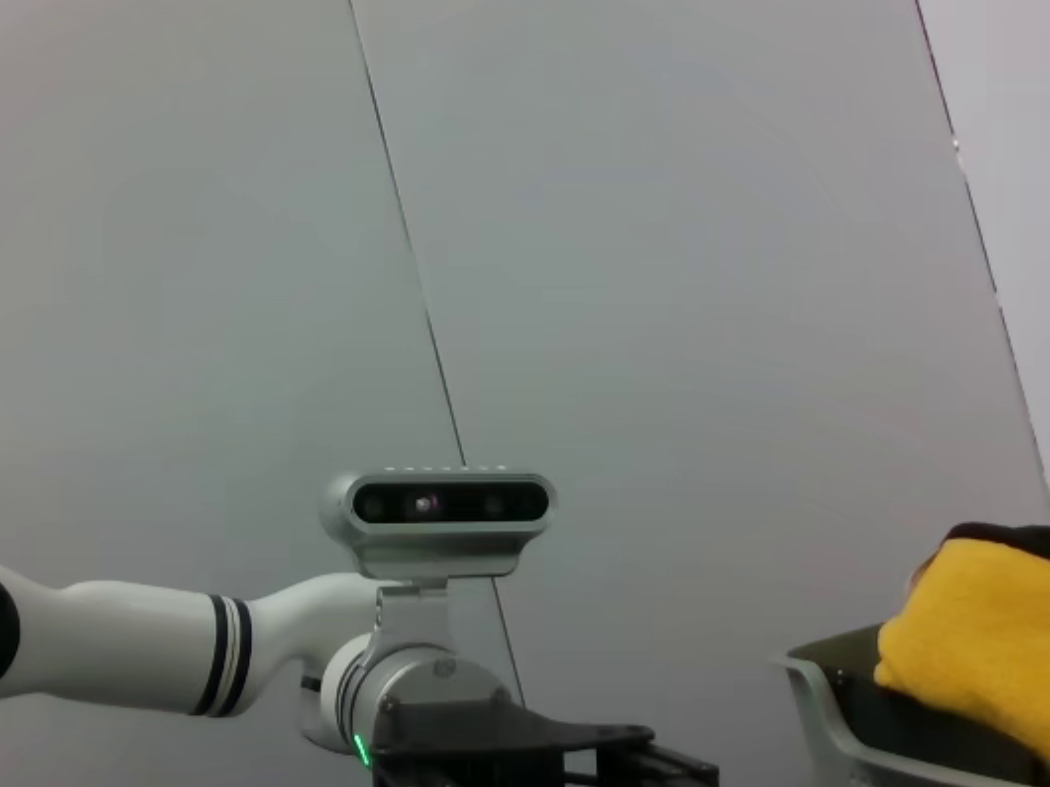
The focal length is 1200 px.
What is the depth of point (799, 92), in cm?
85.8
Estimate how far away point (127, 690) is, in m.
0.533
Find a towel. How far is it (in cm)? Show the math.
Pixel: (963, 651)
Edge pixels: (962, 524), (962, 714)
Size in pixels = 714 - 524 = 190 px
True size ≈ 8.5 cm
Distance = focal length · true size / size in pixels = 1200 · 8.5 / 190 = 53.7 cm
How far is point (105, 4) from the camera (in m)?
0.802
